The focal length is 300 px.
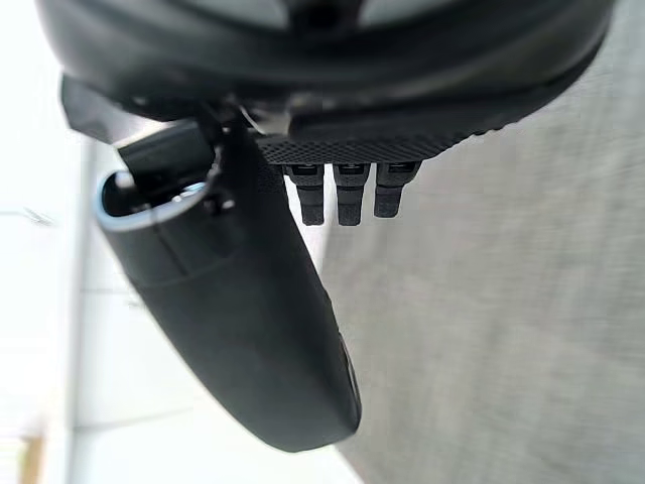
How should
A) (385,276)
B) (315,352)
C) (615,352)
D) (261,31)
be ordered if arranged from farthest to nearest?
(385,276), (615,352), (315,352), (261,31)

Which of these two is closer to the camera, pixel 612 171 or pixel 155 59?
pixel 155 59

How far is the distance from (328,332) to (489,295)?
66.0cm

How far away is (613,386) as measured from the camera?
18.13 inches

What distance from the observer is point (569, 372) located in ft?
1.662

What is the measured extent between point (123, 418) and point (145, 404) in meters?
0.060

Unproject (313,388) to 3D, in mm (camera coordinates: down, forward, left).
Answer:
(29, 63, 2)

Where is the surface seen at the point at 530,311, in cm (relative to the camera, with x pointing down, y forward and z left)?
(12.3, 56.5, -38.2)

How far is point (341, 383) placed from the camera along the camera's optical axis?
0.070m

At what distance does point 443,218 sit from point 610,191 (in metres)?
0.304

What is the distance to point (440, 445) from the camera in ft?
2.186

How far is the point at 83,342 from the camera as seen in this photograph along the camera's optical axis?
745 millimetres

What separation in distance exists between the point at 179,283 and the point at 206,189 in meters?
0.016

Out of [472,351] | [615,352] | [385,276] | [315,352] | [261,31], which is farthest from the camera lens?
[385,276]

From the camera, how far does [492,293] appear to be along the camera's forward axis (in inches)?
24.48

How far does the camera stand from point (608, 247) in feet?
1.617

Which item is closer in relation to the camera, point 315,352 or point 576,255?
point 315,352

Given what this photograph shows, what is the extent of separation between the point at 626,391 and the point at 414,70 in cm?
64.7

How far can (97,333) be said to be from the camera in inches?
29.90

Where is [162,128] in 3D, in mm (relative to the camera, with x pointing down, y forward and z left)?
(-19, 50, 27)

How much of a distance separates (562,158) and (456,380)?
0.489 meters

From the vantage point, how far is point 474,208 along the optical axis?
680 mm

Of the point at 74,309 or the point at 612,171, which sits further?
the point at 74,309
